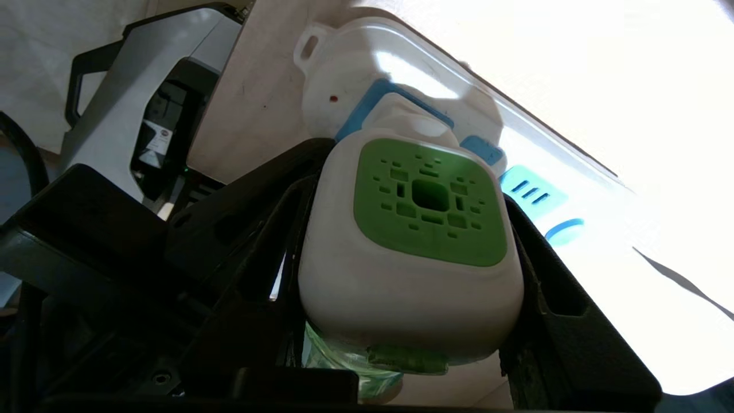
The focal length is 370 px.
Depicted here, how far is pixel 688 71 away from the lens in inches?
6.27

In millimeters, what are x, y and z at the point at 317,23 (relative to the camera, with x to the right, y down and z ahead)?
(-20, -74, 147)

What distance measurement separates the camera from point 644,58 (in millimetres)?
156

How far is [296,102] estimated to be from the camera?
16.7 centimetres

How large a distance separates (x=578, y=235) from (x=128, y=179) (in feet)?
2.80

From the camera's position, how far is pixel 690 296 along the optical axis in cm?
22.8

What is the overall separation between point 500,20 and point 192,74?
0.65 metres

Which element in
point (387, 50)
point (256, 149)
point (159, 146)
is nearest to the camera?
point (387, 50)

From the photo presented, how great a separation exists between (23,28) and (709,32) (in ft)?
3.98

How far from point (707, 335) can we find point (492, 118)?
0.23 metres

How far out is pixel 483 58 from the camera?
0.514ft

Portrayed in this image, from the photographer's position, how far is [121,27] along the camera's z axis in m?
0.84

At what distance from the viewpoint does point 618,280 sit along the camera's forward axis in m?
0.22

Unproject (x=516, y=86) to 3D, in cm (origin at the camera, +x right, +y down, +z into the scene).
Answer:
(6.6, -5.4, 16.3)

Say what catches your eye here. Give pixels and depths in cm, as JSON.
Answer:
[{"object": "white power strip", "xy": [516, 172], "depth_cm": 18.4}]

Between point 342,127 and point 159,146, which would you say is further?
point 159,146

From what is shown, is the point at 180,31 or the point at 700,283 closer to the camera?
the point at 700,283

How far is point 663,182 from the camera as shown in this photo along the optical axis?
0.19 metres
